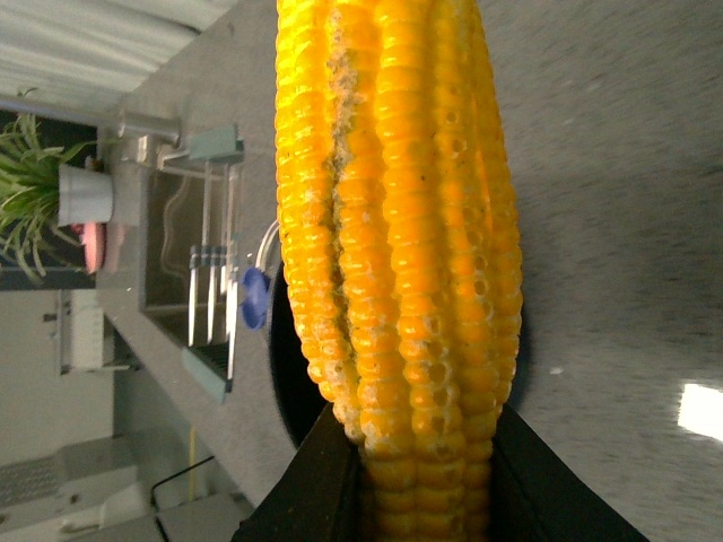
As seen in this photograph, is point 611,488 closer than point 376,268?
No

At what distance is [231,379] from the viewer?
60.2 centimetres

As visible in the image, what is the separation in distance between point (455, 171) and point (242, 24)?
0.596m

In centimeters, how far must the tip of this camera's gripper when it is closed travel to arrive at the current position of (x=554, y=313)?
17.5

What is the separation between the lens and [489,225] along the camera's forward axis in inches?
2.93

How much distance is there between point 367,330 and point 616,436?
0.210 meters

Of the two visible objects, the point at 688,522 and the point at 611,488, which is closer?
the point at 688,522

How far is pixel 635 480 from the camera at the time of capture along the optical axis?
8.50 inches

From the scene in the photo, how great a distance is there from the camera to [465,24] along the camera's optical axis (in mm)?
73

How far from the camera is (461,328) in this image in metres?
0.071

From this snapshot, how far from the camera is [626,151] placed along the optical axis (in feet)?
0.703

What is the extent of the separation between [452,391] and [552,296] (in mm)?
198

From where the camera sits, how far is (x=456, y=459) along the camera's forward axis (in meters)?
0.070

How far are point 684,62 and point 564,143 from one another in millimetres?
59

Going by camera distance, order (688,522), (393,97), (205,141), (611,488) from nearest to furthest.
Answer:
(393,97), (688,522), (611,488), (205,141)

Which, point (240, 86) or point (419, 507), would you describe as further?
point (240, 86)

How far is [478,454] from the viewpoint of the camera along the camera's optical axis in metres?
0.073

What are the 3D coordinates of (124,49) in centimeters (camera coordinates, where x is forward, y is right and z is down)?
(79.4, -42.3, -40.5)

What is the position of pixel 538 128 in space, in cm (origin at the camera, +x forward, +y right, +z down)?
(25.1, 9.9, -8.3)

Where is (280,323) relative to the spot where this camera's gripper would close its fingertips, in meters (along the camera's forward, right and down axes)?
(0.213, -0.064, 0.010)

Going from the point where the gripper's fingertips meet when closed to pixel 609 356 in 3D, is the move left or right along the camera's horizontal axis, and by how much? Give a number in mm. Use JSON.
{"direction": "right", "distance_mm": 116}

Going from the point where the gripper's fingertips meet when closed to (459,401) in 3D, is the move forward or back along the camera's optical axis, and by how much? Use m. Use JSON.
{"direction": "back", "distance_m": 0.029}

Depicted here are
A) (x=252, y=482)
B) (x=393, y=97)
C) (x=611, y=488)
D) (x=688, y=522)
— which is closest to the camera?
(x=393, y=97)

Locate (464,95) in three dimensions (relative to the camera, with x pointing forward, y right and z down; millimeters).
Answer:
(72, 17, -29)

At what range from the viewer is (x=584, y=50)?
0.229 metres

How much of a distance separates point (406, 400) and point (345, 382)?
0.034 feet

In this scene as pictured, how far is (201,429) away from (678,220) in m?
0.701
